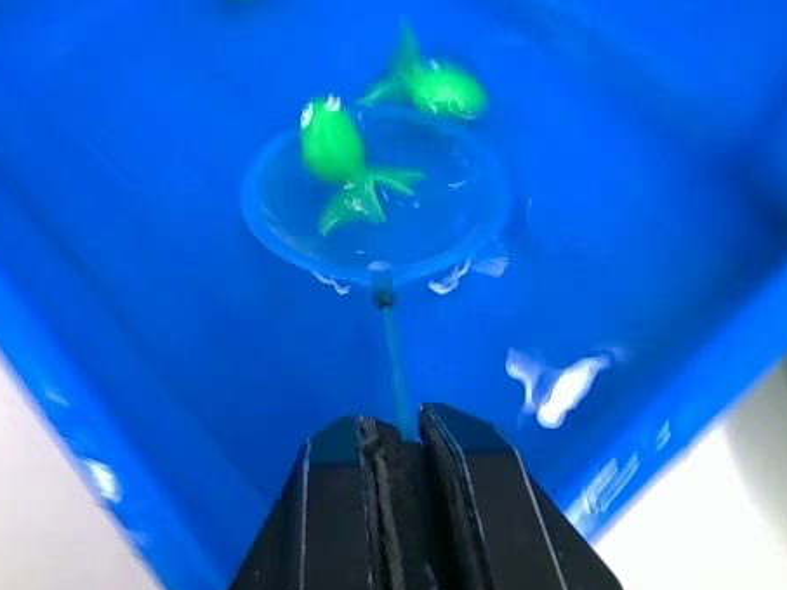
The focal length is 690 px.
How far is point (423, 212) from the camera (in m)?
0.181
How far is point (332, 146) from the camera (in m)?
0.171
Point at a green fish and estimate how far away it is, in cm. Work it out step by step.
Position in the image: (436, 87)
Endpoints: (394, 69), (476, 116)
Size in pixels = √((476 - 394)² + (116 - 69)²) = 95 px
Physical size ≈ 2.9 cm
Depth = focal length × physical size / size in pixels = 690 × 2.9 / 95 = 21.1 cm
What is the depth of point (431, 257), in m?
0.180
